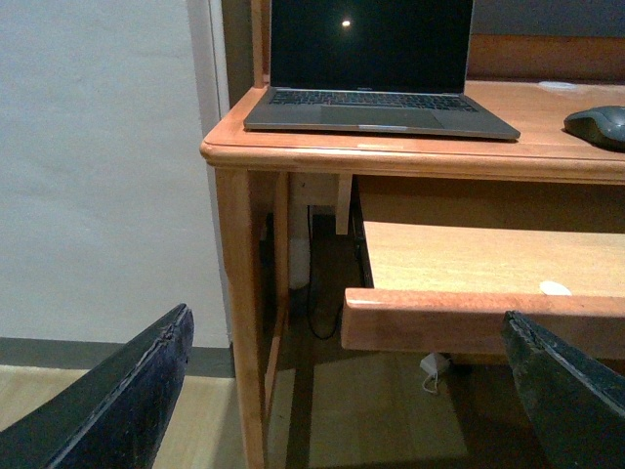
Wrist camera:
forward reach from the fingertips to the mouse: 33 cm
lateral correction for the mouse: right
